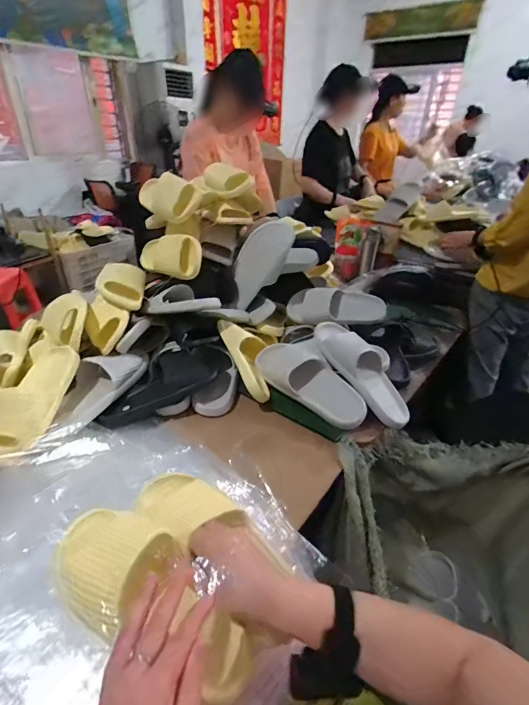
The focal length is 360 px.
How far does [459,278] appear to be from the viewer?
4.747ft

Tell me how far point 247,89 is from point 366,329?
119.4cm

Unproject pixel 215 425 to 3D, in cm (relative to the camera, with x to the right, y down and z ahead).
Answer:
(-10.5, 15.7, 76.9)

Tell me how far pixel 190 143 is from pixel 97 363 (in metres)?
1.181

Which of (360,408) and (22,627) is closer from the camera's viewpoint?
(22,627)

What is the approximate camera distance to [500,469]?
0.796 meters

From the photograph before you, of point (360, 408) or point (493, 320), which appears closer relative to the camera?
point (360, 408)

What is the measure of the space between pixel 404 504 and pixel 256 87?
1.642 m

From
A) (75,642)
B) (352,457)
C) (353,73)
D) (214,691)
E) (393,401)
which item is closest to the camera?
(214,691)

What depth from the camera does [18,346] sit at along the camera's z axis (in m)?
0.799

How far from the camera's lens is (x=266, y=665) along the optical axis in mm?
388

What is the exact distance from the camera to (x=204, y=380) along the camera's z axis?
0.813 meters

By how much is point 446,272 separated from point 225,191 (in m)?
1.077

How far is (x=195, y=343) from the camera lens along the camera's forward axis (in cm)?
85.0

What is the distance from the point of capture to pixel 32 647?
1.258ft

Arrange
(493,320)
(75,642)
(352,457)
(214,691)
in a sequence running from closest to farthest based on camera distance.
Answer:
1. (214,691)
2. (75,642)
3. (352,457)
4. (493,320)

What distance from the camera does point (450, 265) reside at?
1519 millimetres

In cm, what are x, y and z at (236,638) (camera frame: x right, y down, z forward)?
(-2.8, 29.4, 36.8)

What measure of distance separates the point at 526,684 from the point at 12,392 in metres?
0.812

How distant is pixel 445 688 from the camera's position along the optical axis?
344 millimetres

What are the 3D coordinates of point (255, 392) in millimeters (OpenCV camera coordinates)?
(-20, 85, 766)

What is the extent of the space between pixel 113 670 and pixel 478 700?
0.331 meters
